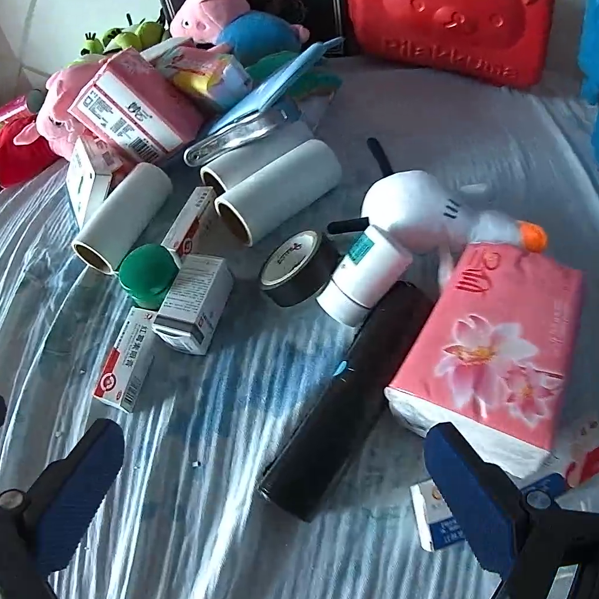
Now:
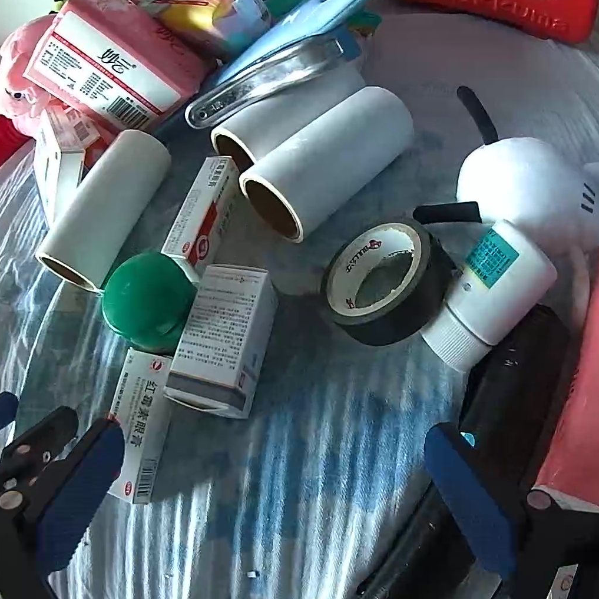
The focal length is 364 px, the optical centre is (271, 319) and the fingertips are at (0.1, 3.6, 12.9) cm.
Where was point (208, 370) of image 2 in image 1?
[180, 313]
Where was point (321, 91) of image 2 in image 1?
[273, 144]
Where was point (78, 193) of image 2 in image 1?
[104, 205]
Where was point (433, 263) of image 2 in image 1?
[323, 253]
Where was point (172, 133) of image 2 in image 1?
[174, 167]
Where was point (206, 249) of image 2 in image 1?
[190, 247]
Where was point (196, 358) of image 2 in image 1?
[174, 307]
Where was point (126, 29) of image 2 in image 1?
[147, 88]
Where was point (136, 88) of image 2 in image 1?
[151, 133]
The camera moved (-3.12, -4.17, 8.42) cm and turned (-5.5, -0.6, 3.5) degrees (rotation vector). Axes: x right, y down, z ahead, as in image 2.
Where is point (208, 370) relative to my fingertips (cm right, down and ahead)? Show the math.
In image 1: (180, 313)
Lens distortion: small
With the camera's turn undone = (180, 313) rotated by (5.5, 0.6, -3.5) degrees = (182, 283)
Disparity in y = 283 − 370 = -87 px
Pixels from centre = 283 − 319 = -36 px
Depth = (focal length × move down − pixels from centre × move ahead) / disparity = (364 × (-4.17) − (-36) × 8.42) / (-87) = (-1517.88 − (-303.12)) / (-87) = -1214.76 / (-87) = 14.0 cm
Right of the camera = (x − centre x) × depth / focal length = (208 − 271) × 14.0 / 364 = -2.4 cm
Down from the camera = (y − centre y) × depth / focal length = (370 − 319) × 14.0 / 364 = 2.0 cm
Offset = (right, down, depth) − fingertips = (-2.4, 2.0, 14.0) − (0.1, 3.6, 12.9) = (-2.5, -1.6, 1.1) cm
Between the fingers? maybe
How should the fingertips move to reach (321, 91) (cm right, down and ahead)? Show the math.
In image 1: (273, 144)
Lens distortion: too large to triangulate
Estimated depth ≈ 18.0 cm
Right of the camera ≈ 2.9 cm
Down from the camera ≈ -13.3 cm
Offset = (right, down, depth) − fingertips = (2.9, -13.3, 18.0) − (0.1, 3.6, 12.9) = (2.8, -16.9, 5.1) cm
Between the fingers? no
